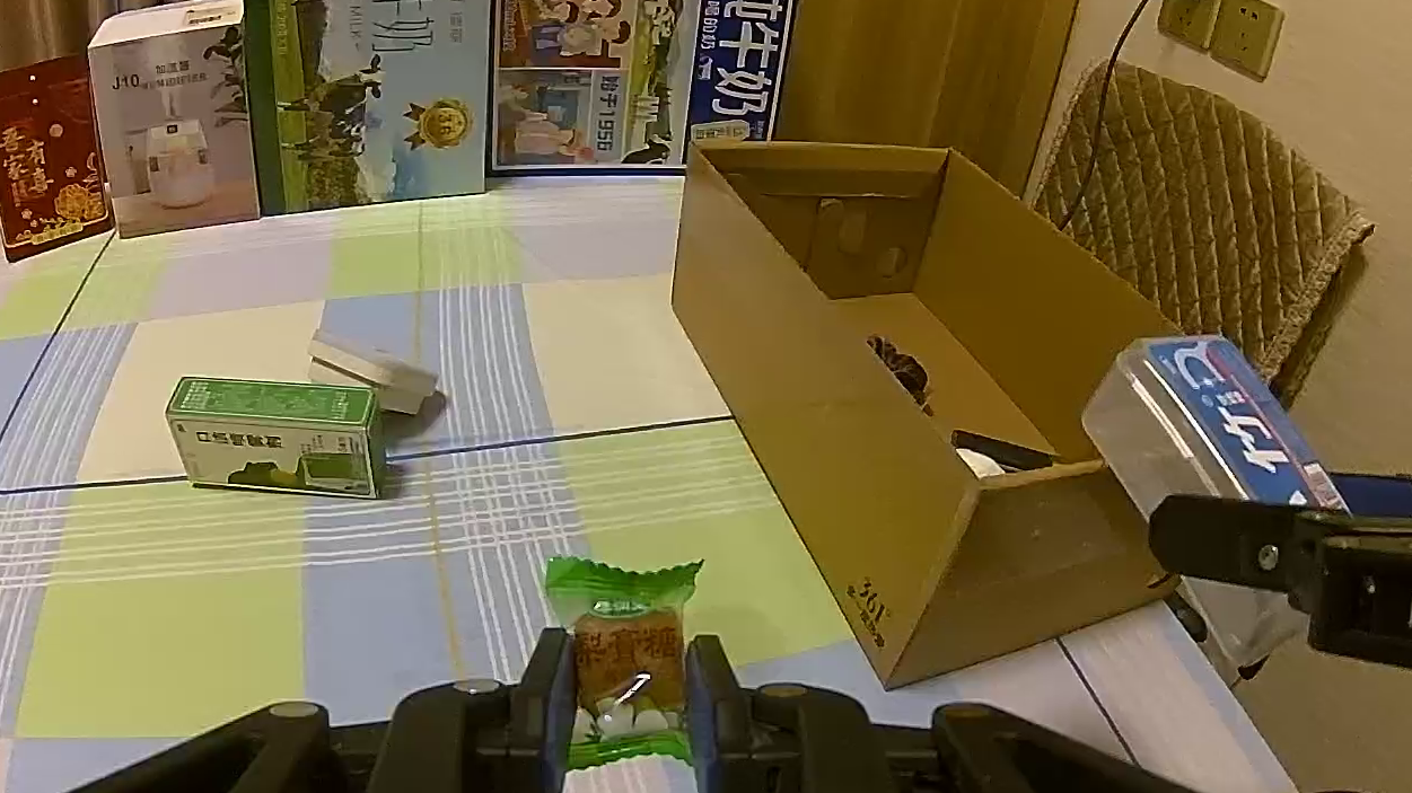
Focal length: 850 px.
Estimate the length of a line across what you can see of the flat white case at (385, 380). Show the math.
Real span: about 7.2 cm
Edge pixels: (310, 350), (427, 397)
Span in pixels = sqrt((427 - 310)^2 + (397 - 350)^2) = 126 px
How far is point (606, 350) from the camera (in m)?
0.557
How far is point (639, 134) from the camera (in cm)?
75.5
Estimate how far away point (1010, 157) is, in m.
1.022
